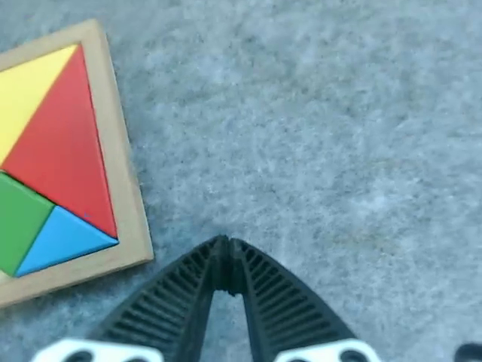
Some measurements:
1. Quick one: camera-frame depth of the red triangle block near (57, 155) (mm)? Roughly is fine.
154 mm
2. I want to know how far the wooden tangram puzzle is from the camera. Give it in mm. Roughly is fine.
147 mm
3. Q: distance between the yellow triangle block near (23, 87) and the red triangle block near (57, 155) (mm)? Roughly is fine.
43 mm
